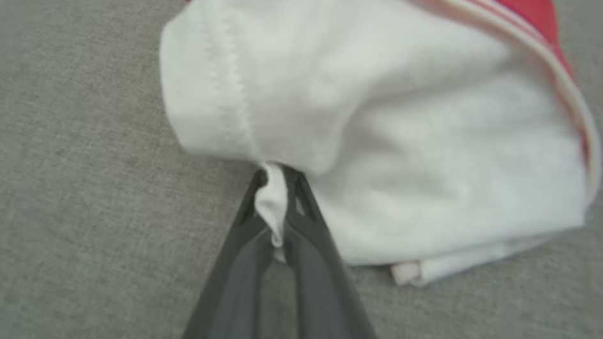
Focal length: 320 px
### Depth check: which is nearer the camera, the spot at pixel column 390, row 86 or the spot at pixel column 2, row 88?
the spot at pixel column 390, row 86

### When you look at this photo, can you tell me which of the two, the spot at pixel column 230, row 66 or the spot at pixel column 127, row 319, is positioned farther away from the camera that took it?
the spot at pixel column 127, row 319

### 6.7 cm — is the spot at pixel column 103, row 137 closer than that to the camera? Yes or no?
no

